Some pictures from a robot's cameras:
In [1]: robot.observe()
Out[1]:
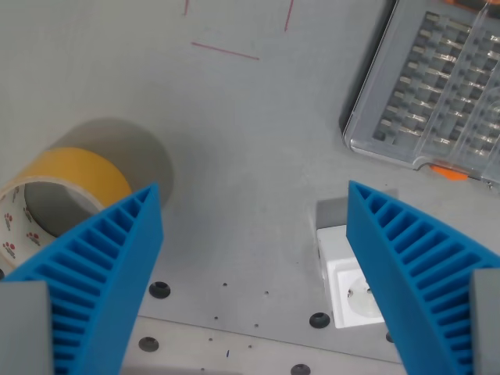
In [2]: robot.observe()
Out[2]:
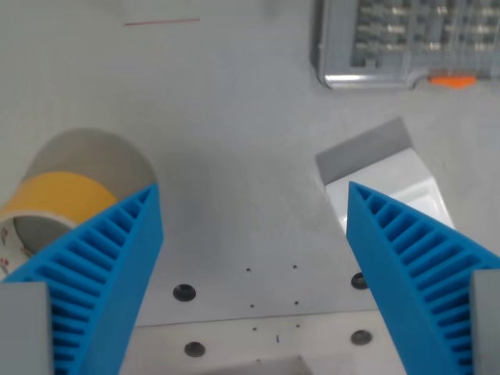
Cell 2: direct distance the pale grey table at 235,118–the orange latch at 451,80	13.3 centimeters
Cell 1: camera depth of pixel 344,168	35.1 centimeters
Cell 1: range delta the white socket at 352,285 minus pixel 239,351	-7.9 centimeters
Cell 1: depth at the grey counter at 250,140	34.1 centimeters
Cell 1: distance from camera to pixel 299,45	31.3 centimeters
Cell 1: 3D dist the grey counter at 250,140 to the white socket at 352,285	13.1 centimeters
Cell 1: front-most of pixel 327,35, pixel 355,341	pixel 327,35
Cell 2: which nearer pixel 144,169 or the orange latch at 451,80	the orange latch at 451,80
